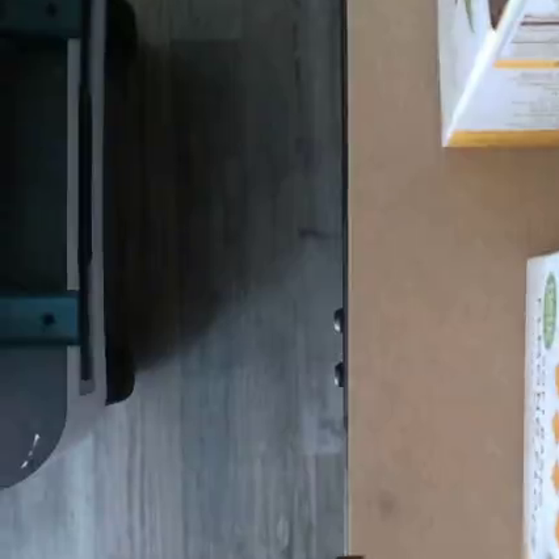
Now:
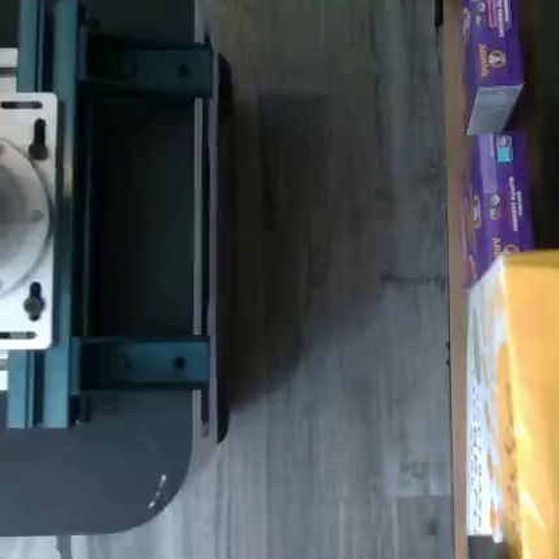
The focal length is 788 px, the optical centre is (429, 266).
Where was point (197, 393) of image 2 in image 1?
[74, 349]
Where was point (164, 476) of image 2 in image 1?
[37, 435]
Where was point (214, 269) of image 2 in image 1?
[100, 221]
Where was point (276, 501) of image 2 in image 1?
[190, 459]
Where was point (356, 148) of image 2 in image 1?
[274, 98]
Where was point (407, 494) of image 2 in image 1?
[325, 450]
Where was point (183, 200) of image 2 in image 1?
[56, 147]
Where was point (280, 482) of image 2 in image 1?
[194, 439]
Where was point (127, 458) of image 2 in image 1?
[0, 416]
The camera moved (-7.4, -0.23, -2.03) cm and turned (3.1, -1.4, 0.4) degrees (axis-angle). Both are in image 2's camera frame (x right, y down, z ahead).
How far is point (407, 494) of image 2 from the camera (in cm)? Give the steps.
In image 1: (325, 450)
Lens distortion: small
With the camera's turn undone = (325, 450) rotated by (-3.1, 1.4, -0.4) degrees = (345, 496)
Shift in x = 345 - 407 = -62 px
Pixels from centre = 345 - 429 = -84 px
Depth = (focal length * move right - pixels from centre * move ahead) / shift = (788 * (-7.4) - (-84) * (-2.03)) / (-62) = (-5831.2 - 170.52) / (-62) = -6001.72 / (-62) = 96.8 cm
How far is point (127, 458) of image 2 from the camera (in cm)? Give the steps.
In image 1: (0, 416)
Lens distortion: small
With the camera's turn undone = (0, 416) rotated by (-3.1, 1.4, -0.4) degrees = (21, 461)
Shift in x = 21 - 127 = -106 px
Pixels from centre = 21 - 429 = -408 px
Depth = (focal length * move right - pixels from centre * move ahead) / shift = (788 * (-7.4) - (-408) * (-2.03)) / (-106) = (-5831.2 - 828.24) / (-106) = -6659.44 / (-106) = 62.8 cm
